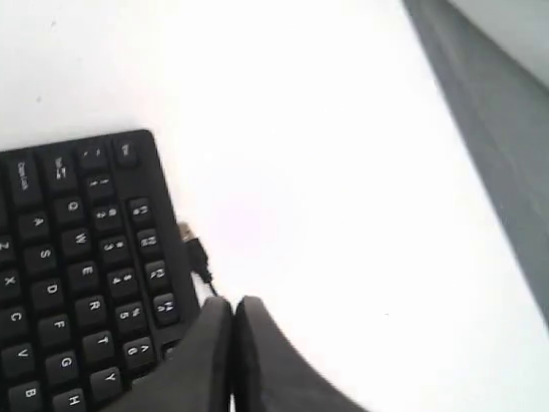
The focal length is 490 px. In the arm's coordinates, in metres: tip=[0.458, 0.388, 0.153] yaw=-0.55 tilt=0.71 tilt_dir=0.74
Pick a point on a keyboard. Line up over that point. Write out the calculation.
Keyboard: pixel (51, 293)
Where the gripper would land: (152, 372)
Error right in the image ≈ -0.057 m
Error up in the image ≈ 0.038 m
Image right, in the arm's axes = (cos(yaw), sin(yaw)) = (cos(-0.55), sin(-0.55)) = (0.853, -0.523)
Image up, in the arm's axes = (-sin(yaw), cos(yaw)) = (0.523, 0.853)
Move = error right × image right + error up × image up = -0.057 × (0.853, -0.523) + 0.038 × (0.523, 0.853) = (-0.029, 0.062) m
Target = tip + move = (0.458, 0.388) + (-0.029, 0.062) = (0.429, 0.450) m
Distance to move = √((-0.029)² + 0.062²) = 0.068 m
Lined up before moving (within 0.02 m)? 0.068 ≥ 0.02, so no
